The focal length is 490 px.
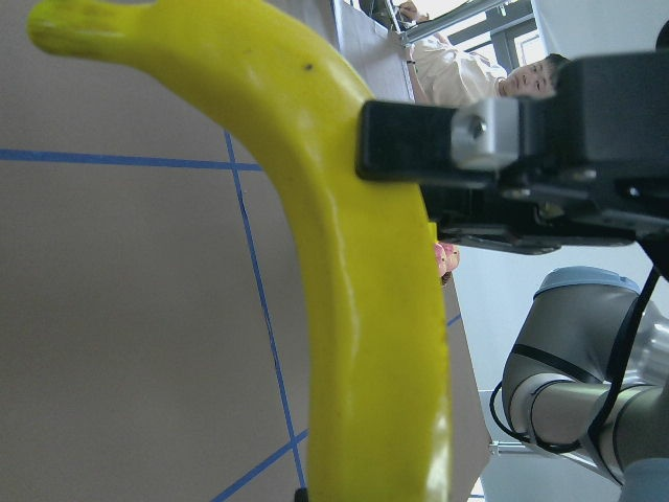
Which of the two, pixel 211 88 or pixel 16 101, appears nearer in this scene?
pixel 211 88

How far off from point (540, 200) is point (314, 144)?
6.8 cm

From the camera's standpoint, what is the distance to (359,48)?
1110mm

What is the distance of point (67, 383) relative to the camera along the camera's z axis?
440mm

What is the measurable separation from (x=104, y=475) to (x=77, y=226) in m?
0.238

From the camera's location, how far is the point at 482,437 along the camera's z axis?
1313 mm

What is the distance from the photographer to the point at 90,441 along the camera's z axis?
44.7cm

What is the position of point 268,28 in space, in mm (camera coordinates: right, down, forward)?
(-19, -65, 140)

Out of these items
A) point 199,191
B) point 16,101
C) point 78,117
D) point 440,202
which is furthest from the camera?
point 199,191

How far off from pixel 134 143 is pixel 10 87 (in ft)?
0.424

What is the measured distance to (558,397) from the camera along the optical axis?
0.459 m

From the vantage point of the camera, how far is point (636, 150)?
11.9cm

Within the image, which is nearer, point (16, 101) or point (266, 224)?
point (16, 101)

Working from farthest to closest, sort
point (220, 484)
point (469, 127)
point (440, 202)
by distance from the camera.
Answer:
point (220, 484) → point (440, 202) → point (469, 127)

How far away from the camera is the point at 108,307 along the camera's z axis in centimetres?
48.6

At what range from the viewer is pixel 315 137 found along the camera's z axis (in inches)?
5.49

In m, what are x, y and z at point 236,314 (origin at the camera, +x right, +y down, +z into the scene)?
(-0.128, 0.080, 0.635)

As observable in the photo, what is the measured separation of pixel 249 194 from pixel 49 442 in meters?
0.395

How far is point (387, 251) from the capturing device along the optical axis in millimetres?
143

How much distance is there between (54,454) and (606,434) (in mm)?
457

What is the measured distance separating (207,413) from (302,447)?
192 mm

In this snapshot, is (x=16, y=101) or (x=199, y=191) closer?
(x=16, y=101)

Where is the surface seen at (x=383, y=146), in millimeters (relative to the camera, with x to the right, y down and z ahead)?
(13, -29, 134)
